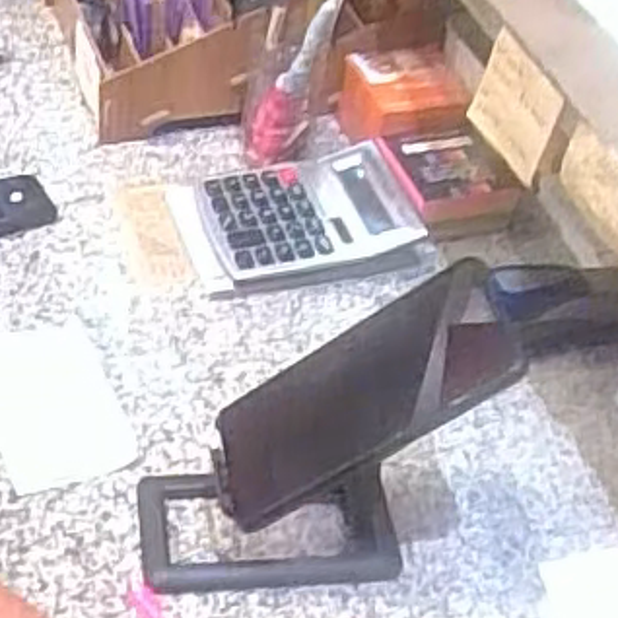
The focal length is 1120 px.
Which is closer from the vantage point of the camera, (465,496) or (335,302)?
(465,496)

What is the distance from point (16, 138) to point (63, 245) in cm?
11.7

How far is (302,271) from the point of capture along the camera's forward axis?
0.726 m

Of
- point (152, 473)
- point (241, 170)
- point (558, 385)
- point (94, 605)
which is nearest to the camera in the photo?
point (94, 605)

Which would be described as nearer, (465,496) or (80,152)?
(465,496)

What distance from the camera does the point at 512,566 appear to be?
23.91 inches

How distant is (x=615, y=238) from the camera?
0.560 m

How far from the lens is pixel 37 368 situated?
65.7 centimetres

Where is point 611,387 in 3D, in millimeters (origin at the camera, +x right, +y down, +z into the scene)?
(185, 49, 706)

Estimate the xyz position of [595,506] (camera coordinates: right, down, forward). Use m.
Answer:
(0.161, 0.112, 0.645)

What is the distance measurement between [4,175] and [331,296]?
0.248m

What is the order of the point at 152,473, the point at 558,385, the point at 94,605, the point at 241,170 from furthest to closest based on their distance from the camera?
the point at 241,170 > the point at 558,385 > the point at 152,473 > the point at 94,605

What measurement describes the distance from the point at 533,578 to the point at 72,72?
19.32 inches

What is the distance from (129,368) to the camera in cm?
66.7

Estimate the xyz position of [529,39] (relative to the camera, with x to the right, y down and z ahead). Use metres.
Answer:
(0.120, -0.147, 0.631)

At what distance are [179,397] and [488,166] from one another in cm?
28.7

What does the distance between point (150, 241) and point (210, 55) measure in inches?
5.57

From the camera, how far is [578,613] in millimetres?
594

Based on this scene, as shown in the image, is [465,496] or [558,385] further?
[558,385]

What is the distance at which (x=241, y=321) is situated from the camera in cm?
70.4

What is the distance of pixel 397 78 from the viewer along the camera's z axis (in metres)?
0.822

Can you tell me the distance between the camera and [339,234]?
73.9 centimetres

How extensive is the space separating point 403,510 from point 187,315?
0.183 m
